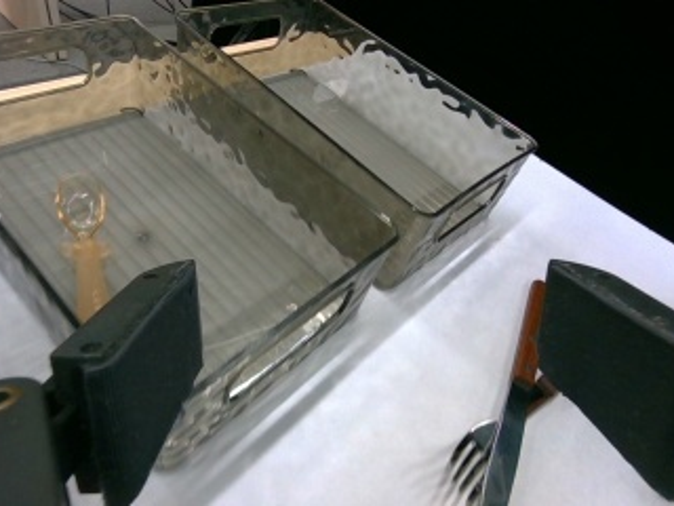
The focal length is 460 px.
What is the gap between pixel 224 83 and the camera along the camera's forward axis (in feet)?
1.081

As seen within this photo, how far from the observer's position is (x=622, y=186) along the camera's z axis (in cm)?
78.4

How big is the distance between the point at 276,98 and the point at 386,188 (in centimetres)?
10.2

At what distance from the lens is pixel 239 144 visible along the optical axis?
0.307m

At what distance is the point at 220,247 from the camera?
303mm

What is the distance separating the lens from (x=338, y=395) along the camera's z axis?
10.14 inches

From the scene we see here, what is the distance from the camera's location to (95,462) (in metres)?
0.065

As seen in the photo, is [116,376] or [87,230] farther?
[87,230]

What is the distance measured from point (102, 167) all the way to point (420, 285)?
0.801 ft

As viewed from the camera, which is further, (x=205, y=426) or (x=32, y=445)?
(x=205, y=426)

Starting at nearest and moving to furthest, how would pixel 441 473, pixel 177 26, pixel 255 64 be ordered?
pixel 441 473 → pixel 177 26 → pixel 255 64

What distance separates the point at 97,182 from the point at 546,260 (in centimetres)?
35.3

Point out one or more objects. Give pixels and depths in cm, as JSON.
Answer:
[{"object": "amber plastic spoon", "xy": [83, 239], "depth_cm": 27.8}]

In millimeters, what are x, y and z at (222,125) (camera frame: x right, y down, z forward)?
(-78, -87, 309)

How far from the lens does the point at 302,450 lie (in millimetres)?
233

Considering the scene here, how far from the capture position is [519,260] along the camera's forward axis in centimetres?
37.4

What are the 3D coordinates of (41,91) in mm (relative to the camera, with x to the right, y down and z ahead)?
(-206, -113, 313)

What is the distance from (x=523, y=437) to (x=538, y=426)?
0.014 metres
